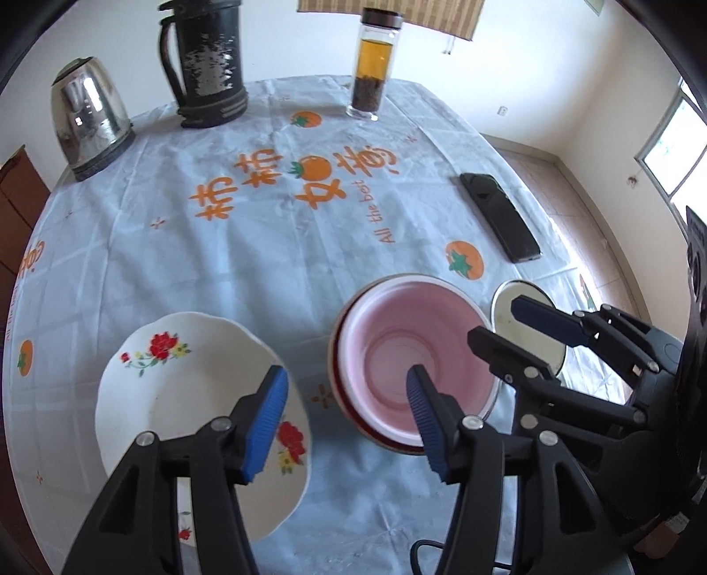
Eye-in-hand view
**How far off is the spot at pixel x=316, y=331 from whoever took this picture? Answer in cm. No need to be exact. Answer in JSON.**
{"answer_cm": 23}

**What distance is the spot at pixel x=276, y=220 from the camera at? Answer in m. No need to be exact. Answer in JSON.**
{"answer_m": 0.28}

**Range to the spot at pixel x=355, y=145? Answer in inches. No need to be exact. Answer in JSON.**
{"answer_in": 14}

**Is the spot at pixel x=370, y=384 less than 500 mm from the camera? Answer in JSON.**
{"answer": true}

